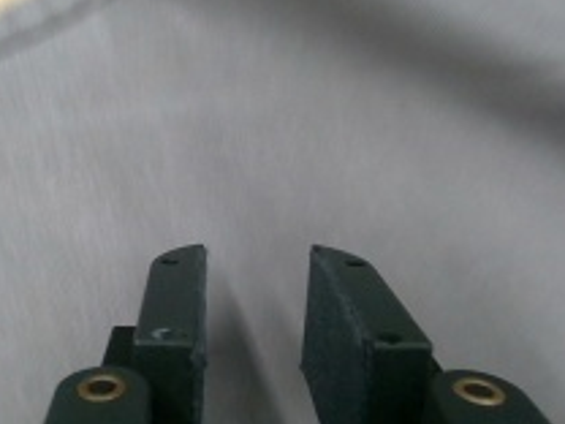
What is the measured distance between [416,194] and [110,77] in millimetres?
76

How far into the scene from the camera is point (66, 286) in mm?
114

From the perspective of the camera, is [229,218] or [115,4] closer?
[229,218]

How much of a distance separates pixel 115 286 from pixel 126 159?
0.038m

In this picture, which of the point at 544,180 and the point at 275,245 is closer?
the point at 275,245

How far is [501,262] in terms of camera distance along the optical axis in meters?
0.132

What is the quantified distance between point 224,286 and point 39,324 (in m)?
0.037

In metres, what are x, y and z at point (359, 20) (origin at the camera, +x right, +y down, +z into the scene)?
(0.019, -0.048, 0.155)

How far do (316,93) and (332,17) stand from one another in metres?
0.024

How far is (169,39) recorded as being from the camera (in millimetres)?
145

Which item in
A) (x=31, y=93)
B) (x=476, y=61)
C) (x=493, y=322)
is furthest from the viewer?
(x=476, y=61)

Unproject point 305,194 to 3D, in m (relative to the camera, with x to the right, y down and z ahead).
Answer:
(0.005, -0.004, 0.132)

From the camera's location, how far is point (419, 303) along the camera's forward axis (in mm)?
105

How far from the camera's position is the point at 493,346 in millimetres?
105

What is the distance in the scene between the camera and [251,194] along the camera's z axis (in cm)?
13.1

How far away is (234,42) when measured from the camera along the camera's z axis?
148mm

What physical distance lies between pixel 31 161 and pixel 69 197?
13 millimetres

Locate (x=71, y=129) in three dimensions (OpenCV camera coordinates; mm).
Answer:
(-48, -19, 131)

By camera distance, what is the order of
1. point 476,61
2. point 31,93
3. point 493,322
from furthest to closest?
point 476,61
point 31,93
point 493,322

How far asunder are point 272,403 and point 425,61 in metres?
0.095

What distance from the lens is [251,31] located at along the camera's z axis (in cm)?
15.0

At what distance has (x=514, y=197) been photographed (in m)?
0.139
